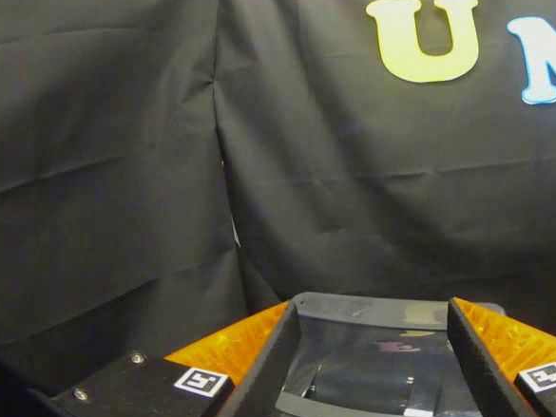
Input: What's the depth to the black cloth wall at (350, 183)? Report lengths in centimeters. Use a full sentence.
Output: Looking through the camera, the black cloth wall at (350, 183) is about 84.0 cm away.
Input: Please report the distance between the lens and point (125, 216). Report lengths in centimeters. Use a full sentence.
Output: Seen from the camera, point (125, 216) lies at a depth of 69.4 cm.
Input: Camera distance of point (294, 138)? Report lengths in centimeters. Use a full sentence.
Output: From the lens, point (294, 138) is about 83.2 cm away.
